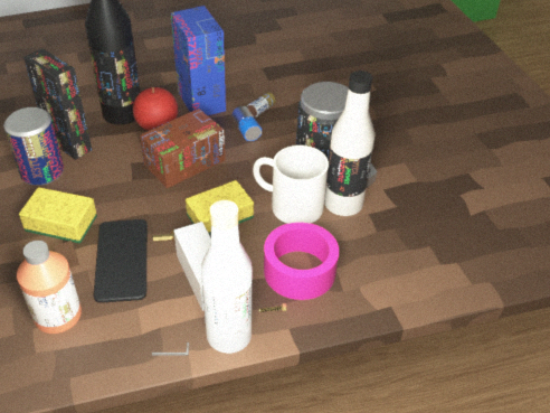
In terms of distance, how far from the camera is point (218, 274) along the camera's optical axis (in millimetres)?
758

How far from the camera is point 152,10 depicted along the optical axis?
1491mm

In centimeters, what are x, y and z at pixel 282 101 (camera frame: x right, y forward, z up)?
(1.3, 125.2, 19.5)

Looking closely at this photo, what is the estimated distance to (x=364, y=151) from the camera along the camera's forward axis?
3.146 feet

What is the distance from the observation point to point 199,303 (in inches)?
35.87

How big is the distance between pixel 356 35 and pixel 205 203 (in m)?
0.61

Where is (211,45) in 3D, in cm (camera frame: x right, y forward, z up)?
(-10.6, 112.1, 27.1)

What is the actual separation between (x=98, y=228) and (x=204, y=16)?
0.42 meters

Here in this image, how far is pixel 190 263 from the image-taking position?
893 mm

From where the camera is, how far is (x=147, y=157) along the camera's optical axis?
1.09m

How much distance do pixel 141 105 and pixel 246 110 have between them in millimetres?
184

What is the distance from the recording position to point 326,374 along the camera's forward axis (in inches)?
65.46

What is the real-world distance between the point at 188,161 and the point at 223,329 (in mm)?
343

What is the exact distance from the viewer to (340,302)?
3.031ft

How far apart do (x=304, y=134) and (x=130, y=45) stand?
33.4 cm

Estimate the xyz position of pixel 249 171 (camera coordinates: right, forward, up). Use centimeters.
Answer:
(-4.2, 111.1, 5.8)

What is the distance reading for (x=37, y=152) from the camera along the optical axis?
1.02 meters
